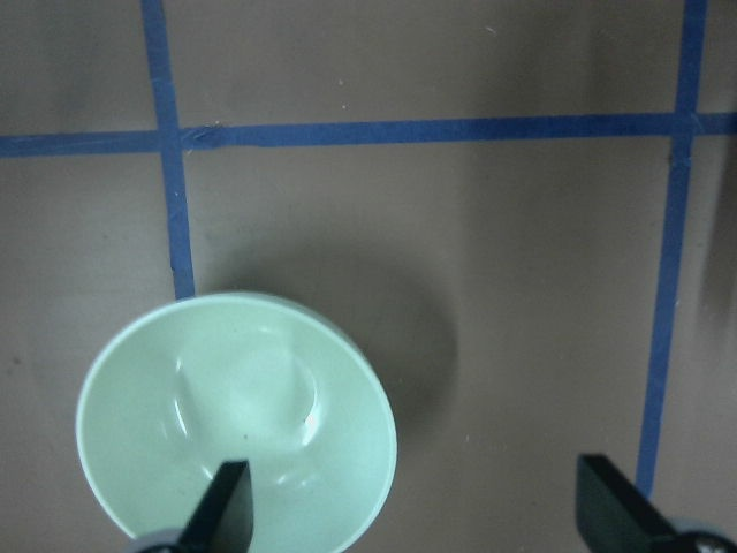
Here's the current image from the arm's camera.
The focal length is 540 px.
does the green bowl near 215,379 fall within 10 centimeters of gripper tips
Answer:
no
